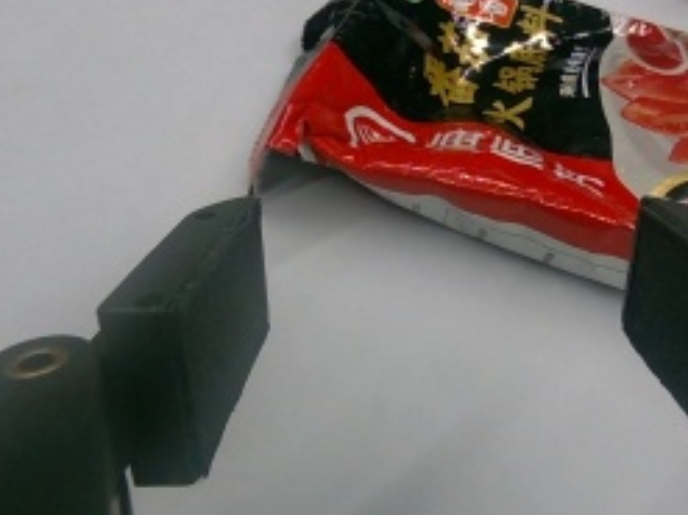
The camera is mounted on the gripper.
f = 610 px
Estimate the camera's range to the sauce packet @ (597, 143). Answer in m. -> 0.191 m
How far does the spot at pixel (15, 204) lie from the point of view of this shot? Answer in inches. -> 7.5 in
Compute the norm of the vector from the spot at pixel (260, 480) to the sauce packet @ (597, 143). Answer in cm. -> 14.4 cm
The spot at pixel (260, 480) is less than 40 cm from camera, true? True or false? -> true
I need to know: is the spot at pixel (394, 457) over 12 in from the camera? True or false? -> false
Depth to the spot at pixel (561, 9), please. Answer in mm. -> 248 mm
